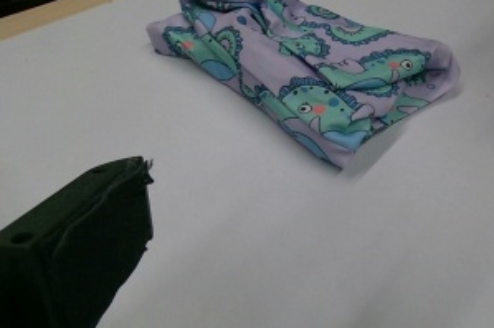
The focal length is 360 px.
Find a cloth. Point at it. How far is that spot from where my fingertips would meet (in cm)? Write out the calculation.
Where the fingertips would meet: at (329, 192), depth ≈ 11.4 cm
Cloth: at (304, 61), depth ≈ 25.8 cm
Forward = object depth - fingertip depth = 25.8 - 11.4 = 14.4 cm
Right of the fingertips ≈ -0.6 cm
Down from the fingertips ≈ -8.4 cm
Distance = sqrt(forward^2 + right^2 + down^2) = sqrt(14.4^2 + (-0.6)^2 + (-8.4)^2) = 16.7 cm
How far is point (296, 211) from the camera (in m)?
0.21
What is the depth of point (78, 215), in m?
0.07
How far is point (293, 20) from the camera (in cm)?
30.8
